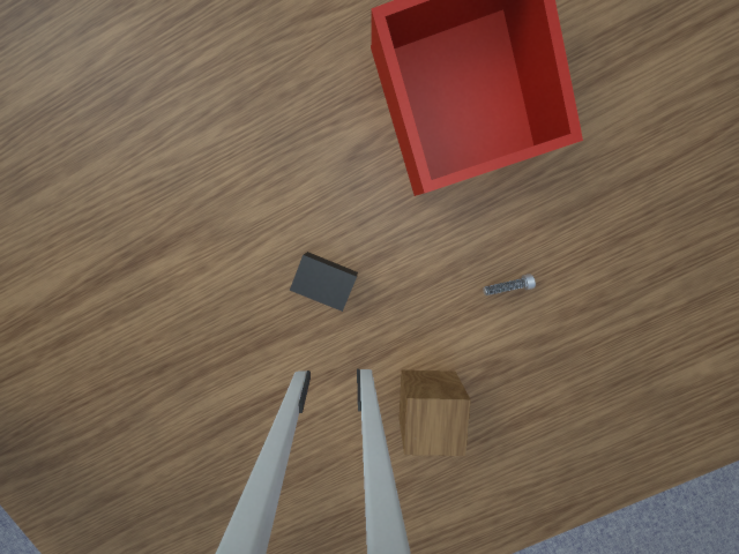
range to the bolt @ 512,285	27.8 centimetres
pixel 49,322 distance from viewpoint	29.3 centimetres
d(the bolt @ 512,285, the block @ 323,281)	15.0 centimetres
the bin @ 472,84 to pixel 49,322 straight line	39.3 centimetres
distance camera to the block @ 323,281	26.5 centimetres
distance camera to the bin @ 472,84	25.5 centimetres
